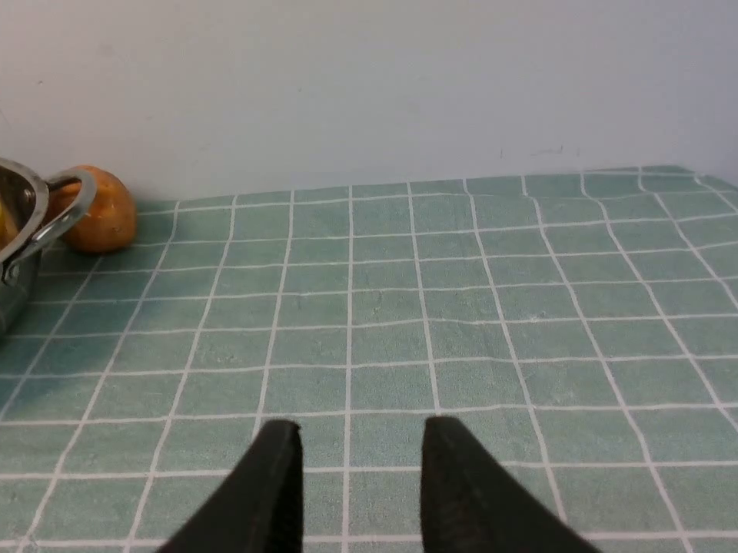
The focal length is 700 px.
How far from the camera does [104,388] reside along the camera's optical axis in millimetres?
394

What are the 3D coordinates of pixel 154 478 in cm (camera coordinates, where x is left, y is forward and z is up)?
(10.4, 33.3, -9.8)

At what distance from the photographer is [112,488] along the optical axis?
1.079ft

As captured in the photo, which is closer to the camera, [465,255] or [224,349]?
[224,349]

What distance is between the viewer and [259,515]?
0.083 m

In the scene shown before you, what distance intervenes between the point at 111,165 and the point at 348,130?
20.2 centimetres

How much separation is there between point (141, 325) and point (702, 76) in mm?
456

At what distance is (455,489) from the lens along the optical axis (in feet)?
0.297

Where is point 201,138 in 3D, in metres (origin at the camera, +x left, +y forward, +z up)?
(0.138, 0.568, 0.113)

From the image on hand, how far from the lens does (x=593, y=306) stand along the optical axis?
17.34 inches

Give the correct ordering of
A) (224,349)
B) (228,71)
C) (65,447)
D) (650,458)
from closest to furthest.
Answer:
1. (650,458)
2. (65,447)
3. (224,349)
4. (228,71)

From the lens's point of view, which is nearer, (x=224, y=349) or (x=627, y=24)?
(x=224, y=349)

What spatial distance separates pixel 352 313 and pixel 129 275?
0.175 m

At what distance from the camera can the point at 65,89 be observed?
1.781 ft

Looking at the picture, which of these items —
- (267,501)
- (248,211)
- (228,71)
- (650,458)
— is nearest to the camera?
(267,501)

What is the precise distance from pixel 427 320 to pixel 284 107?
22.8 centimetres

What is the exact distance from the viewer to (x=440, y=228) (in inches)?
21.14

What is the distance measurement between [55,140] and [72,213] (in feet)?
0.593

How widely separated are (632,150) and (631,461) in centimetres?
33.4

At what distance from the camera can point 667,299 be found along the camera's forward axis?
0.443 metres

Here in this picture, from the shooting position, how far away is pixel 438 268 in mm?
489

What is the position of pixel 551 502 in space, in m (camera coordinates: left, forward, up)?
(-0.080, 0.311, -0.100)

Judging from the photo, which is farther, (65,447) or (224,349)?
(224,349)
